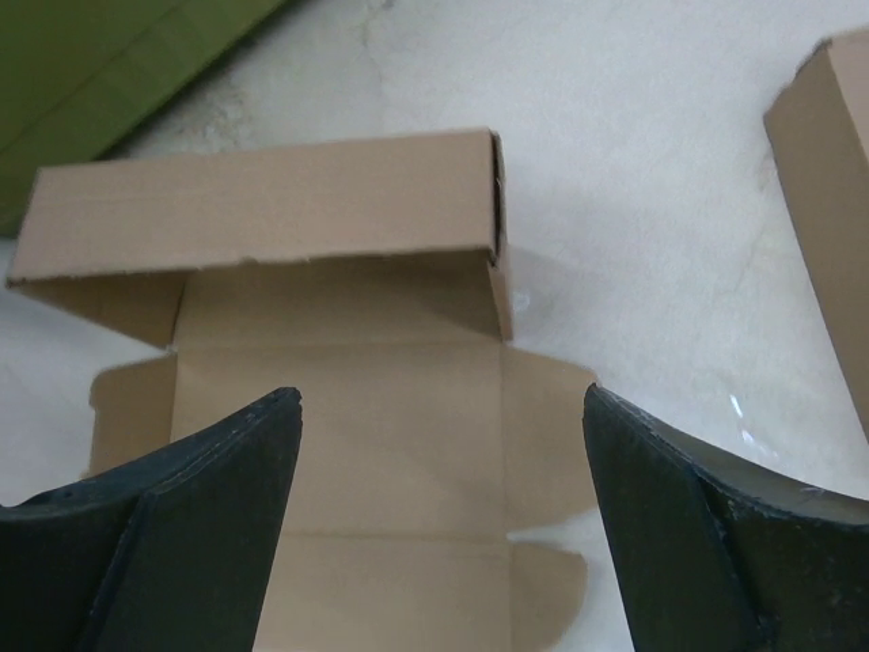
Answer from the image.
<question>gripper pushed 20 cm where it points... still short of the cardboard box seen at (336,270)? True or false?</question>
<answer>false</answer>
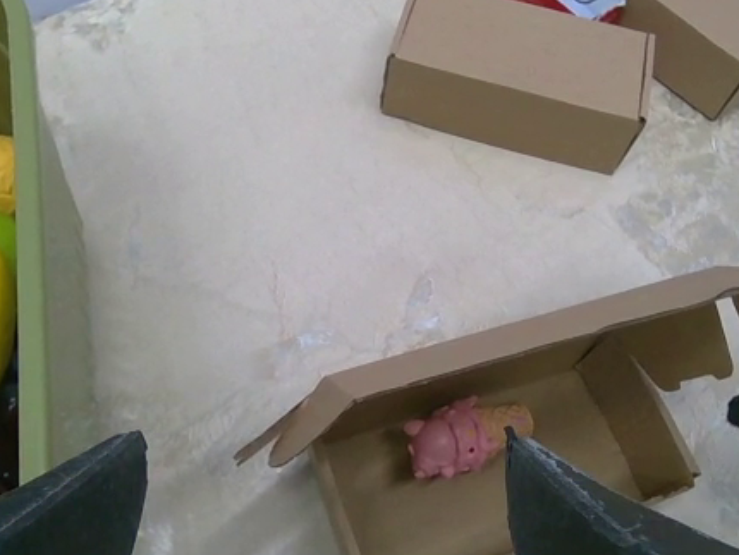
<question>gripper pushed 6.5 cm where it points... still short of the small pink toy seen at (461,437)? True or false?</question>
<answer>true</answer>
